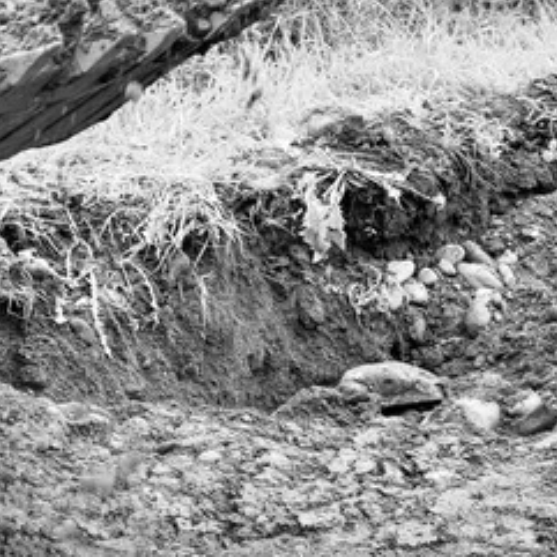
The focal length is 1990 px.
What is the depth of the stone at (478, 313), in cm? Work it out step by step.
Opposite edges: (489, 291), (470, 336)
Actual span ≈ 11.7 cm
Apparent span = √((489 - 470)² + (336 - 291)²) = 49 px
Depth = focal length · actual span / apparent span = 1990 · 11.7 / 49 = 475.2 cm
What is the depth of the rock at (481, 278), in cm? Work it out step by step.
Opposite edges: (458, 264), (503, 289)
Actual span ≈ 12.8 cm
Apparent span = √((503 - 458)² + (289 - 264)²) = 51 px
Depth = focal length · actual span / apparent span = 1990 · 12.8 / 51 = 499.5 cm
